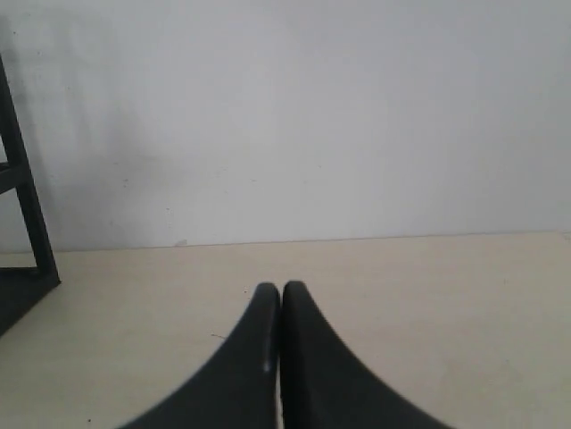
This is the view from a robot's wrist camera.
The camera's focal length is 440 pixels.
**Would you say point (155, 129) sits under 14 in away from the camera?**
no

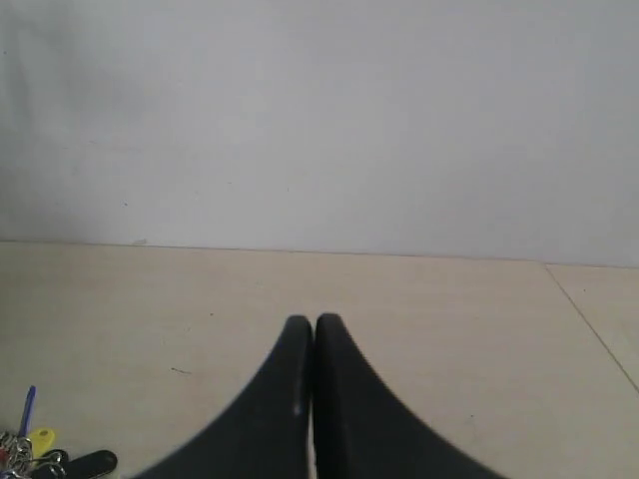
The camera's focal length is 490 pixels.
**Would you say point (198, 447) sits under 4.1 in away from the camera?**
yes

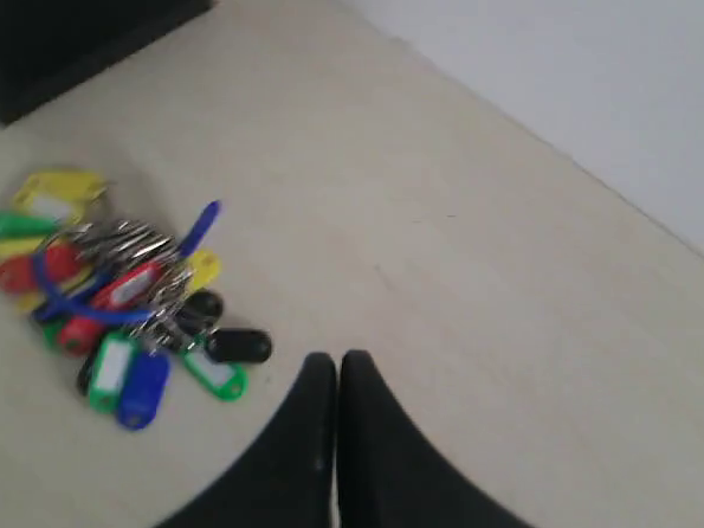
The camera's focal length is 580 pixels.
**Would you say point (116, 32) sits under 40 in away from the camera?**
yes

